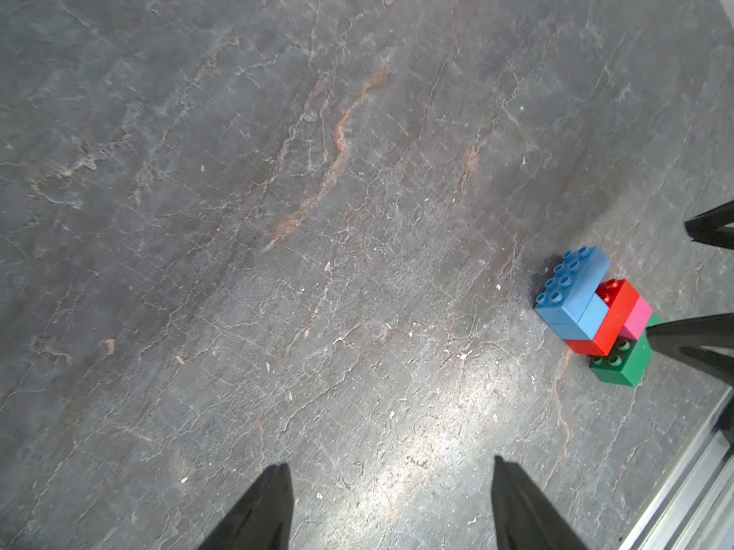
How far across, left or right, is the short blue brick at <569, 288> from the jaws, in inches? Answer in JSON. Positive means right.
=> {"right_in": 5.8}
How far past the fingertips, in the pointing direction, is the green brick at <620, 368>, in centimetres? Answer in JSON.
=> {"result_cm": 16.5}
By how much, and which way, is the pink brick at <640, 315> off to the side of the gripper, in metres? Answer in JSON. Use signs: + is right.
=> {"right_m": 0.218}
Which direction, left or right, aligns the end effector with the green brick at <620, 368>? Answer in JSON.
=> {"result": "right"}
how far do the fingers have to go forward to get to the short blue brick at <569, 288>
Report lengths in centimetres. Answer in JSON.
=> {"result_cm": 18.6}
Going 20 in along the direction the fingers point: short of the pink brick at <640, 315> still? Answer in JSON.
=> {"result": false}
